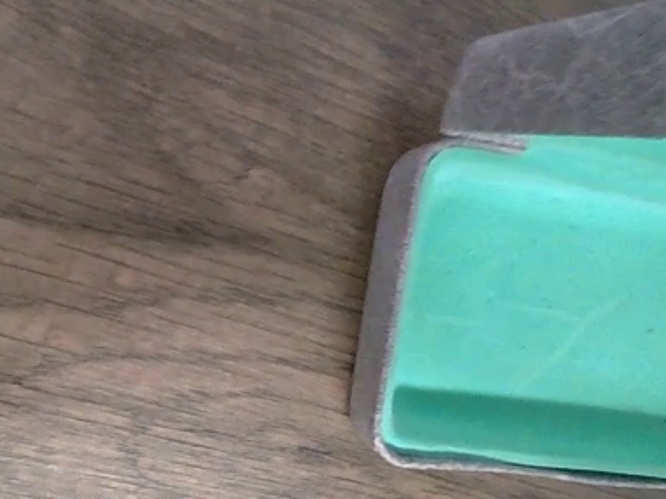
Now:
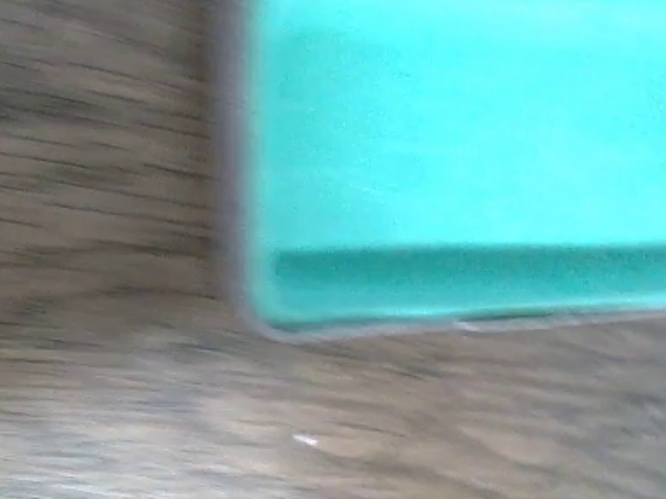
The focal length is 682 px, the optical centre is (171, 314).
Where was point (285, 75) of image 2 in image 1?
[435, 236]
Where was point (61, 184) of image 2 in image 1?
[232, 301]
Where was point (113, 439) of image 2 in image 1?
out of view
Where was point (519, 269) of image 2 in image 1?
[620, 431]
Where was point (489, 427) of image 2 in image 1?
out of view
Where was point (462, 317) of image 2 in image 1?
[561, 471]
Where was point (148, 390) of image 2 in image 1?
[271, 482]
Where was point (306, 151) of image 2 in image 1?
[442, 301]
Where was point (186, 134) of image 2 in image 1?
[342, 273]
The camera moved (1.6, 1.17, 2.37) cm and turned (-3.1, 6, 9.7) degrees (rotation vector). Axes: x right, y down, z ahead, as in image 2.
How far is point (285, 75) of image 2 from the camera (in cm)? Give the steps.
In image 1: (435, 236)
Lens distortion: small
With the camera's turn undone = (435, 236) rotated by (3.1, -6, -9.7) degrees = (339, 165)
Parallax in y = 165 − 75 = 90 px
Pixels from centre = 165 − 314 = -149 px
Depth = (focal length × move down − pixels from centre × move ahead) ÷ parallax = (682 × 1.17 − (-149) × 2.37) ÷ 90 = (797.94 − (-353.13)) ÷ 90 = 1151.07 ÷ 90 = 12.8 cm
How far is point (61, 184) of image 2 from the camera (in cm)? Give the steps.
In image 1: (232, 301)
Lens distortion: small
With the camera's turn undone = (232, 301) rotated by (3.1, -6, -9.7) degrees = (155, 260)
Parallax in x = 155 − 61 = 94 px
Pixels from centre = 155 − 171 = -16 px
Depth = (focal length × move right − pixels from centre × move ahead) ÷ parallax = (682 × 1.6 − (-16) × 2.37) ÷ 94 = (1091.2 − (-37.92)) ÷ 94 = 1129.12 ÷ 94 = 12.0 cm
